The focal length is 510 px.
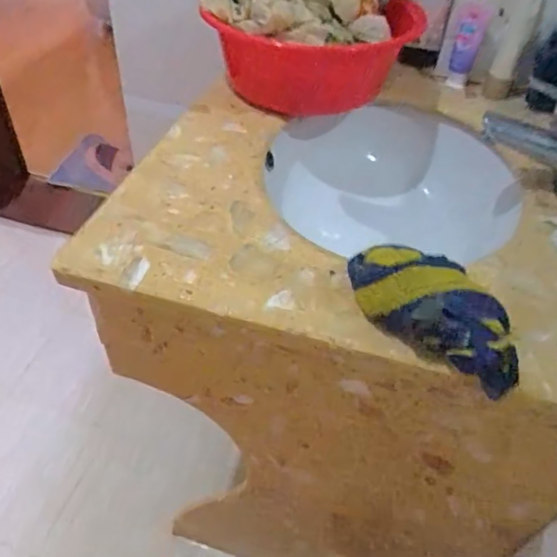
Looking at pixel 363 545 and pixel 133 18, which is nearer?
pixel 363 545

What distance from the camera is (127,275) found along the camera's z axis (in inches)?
19.02

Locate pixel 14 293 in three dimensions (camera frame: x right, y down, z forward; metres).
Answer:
(-0.816, 0.045, 1.535)

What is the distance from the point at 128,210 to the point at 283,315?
0.22 m

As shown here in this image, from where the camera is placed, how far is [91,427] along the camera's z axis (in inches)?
49.73

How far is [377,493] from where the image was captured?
2.265 feet

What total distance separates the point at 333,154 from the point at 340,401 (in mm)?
428

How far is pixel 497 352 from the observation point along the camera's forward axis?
401mm

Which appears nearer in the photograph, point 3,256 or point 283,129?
point 283,129

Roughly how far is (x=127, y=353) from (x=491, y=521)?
19.72 inches

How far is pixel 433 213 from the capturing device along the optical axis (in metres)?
0.83

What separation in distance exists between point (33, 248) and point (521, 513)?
1571 mm

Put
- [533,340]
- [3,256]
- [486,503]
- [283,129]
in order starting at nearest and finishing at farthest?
[533,340]
[486,503]
[283,129]
[3,256]

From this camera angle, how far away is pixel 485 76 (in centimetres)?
85.7

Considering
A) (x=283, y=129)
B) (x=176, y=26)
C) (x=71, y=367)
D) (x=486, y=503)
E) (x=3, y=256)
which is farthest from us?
(x=3, y=256)

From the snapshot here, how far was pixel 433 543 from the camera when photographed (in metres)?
0.76

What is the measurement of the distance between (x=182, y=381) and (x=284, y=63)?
0.44 metres

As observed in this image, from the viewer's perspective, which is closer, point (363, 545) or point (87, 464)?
point (363, 545)

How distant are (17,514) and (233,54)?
3.671 feet

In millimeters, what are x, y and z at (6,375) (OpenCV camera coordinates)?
(-751, 268, 1371)

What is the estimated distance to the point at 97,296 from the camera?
1.667 ft

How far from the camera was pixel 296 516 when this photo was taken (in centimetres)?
82.2

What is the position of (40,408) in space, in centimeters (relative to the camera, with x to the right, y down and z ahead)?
(-63.1, 34.4, 132.1)
